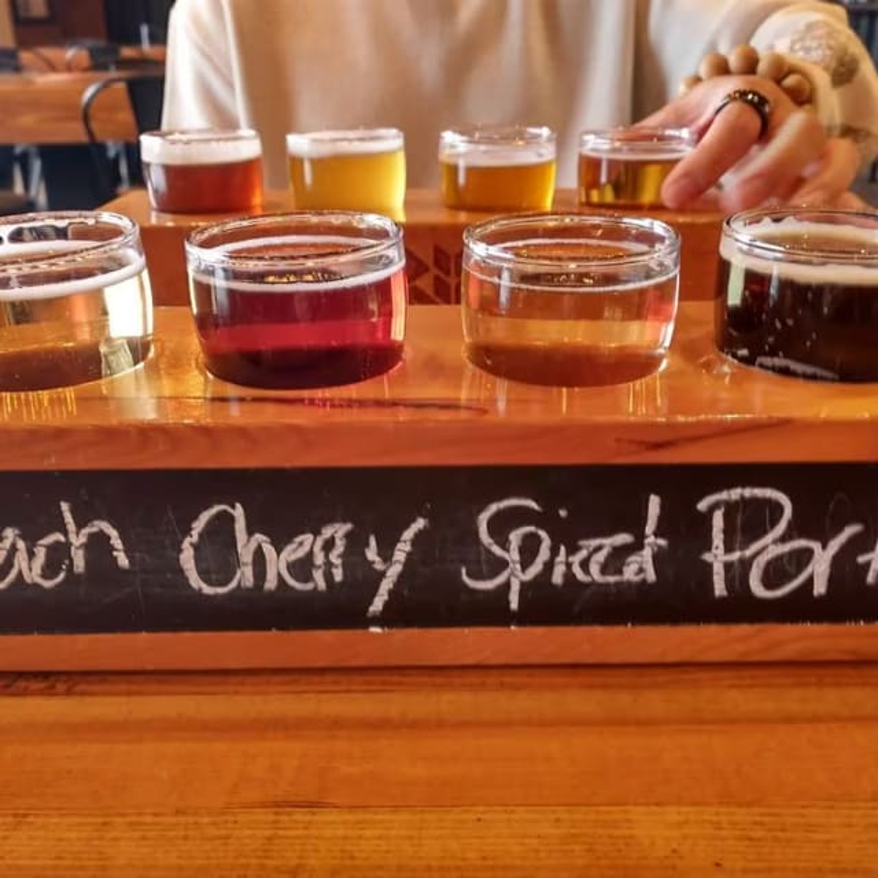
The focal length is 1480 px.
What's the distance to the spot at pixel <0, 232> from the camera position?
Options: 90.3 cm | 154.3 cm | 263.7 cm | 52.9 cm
52.9 cm
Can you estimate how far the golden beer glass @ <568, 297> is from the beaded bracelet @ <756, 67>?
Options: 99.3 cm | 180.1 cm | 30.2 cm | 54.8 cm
30.2 cm
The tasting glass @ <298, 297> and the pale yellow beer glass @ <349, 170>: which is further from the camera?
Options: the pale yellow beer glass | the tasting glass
the pale yellow beer glass
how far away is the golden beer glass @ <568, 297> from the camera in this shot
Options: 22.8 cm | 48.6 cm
48.6 cm
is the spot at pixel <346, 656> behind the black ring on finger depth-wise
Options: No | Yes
No
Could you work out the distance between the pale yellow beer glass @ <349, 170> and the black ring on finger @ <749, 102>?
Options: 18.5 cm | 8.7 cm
18.5 cm
